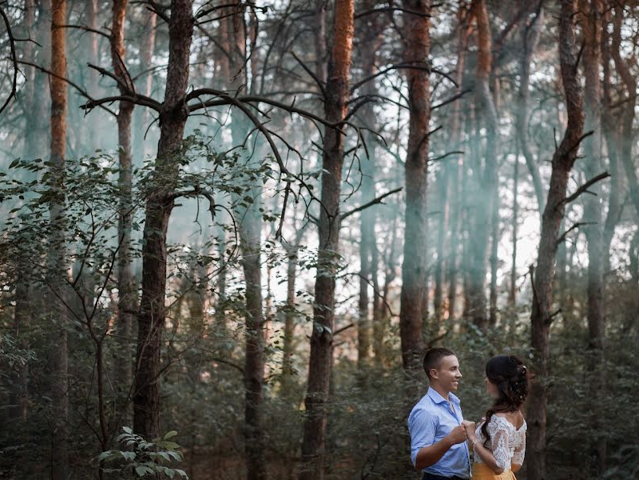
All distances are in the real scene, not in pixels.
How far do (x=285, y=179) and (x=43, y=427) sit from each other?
5.41 meters

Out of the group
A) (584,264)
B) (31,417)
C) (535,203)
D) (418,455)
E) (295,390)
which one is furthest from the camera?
(535,203)

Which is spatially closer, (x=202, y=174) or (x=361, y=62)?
(x=202, y=174)

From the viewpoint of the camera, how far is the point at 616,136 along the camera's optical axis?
56.1 ft

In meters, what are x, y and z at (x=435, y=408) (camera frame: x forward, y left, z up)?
(4.52, -0.75, -1.08)

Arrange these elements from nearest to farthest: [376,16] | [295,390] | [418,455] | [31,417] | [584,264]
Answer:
[418,455], [31,417], [295,390], [376,16], [584,264]

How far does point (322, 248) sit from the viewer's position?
8.57 m

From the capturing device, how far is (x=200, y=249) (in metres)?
8.51

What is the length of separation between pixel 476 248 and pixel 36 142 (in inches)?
390

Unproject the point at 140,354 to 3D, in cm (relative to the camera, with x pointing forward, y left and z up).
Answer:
(643, 163, -104)

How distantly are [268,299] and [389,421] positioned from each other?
2.44 meters

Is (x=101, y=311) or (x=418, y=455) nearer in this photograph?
(x=418, y=455)

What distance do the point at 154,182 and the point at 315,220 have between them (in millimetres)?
3074

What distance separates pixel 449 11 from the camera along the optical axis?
1918cm

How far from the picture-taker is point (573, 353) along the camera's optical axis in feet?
41.1

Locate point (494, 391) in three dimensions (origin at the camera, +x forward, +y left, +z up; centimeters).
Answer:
(434, -108, -93)

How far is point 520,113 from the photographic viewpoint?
18730mm

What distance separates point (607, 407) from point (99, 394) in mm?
7990

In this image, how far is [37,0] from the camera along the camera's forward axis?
41.4 ft

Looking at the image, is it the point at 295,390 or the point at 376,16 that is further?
the point at 376,16

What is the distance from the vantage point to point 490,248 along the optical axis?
26.2 m

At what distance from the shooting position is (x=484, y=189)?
17.1 m

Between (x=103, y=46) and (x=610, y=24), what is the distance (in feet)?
49.7
